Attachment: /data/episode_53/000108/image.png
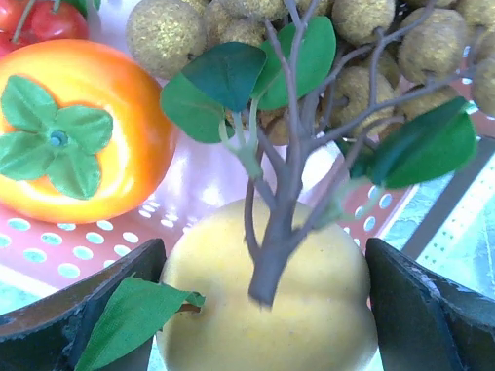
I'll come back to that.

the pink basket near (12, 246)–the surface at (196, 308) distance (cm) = 10.0
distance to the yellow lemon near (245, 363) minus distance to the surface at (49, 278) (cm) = -5.7
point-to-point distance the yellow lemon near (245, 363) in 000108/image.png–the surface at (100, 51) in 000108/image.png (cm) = 13.3
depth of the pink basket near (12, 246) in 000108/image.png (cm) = 16.0
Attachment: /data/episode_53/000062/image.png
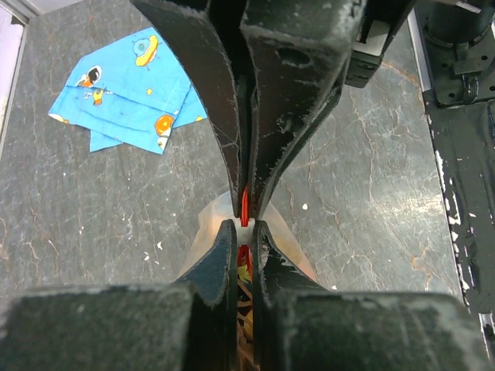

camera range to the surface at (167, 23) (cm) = 7.1
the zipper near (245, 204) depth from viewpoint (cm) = 14.2
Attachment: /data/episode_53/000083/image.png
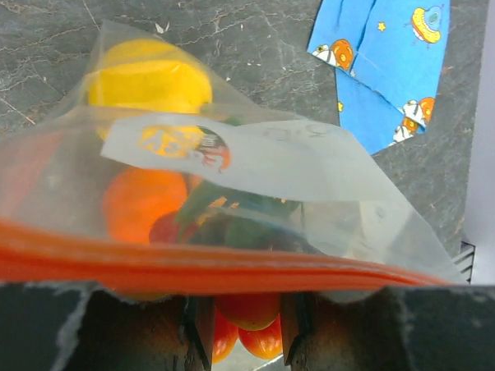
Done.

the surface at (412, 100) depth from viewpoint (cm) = 41.9
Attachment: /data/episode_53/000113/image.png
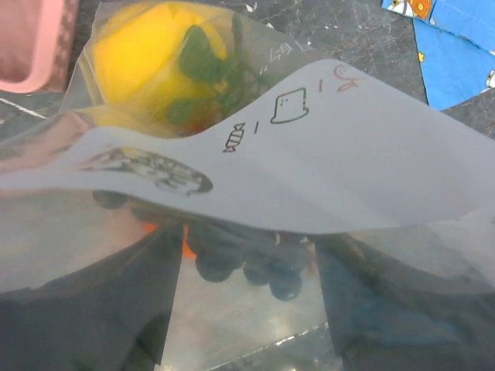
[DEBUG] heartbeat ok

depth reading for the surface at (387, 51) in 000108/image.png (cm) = 14.6
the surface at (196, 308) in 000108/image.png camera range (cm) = 10.4
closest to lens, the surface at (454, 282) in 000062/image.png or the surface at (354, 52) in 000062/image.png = surface at (354, 52) in 000062/image.png
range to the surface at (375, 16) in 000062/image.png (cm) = 9.9
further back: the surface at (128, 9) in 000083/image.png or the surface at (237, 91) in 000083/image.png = surface at (237, 91) in 000083/image.png
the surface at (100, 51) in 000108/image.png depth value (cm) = 16.0
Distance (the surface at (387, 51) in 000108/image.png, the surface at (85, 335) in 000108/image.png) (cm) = 13.8
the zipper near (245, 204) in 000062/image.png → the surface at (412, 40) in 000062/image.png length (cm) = 37.6
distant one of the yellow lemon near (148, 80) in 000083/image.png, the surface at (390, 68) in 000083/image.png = surface at (390, 68) in 000083/image.png
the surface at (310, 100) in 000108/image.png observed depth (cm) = 11.4
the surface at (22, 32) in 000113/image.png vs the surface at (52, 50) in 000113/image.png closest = surface at (52, 50) in 000113/image.png
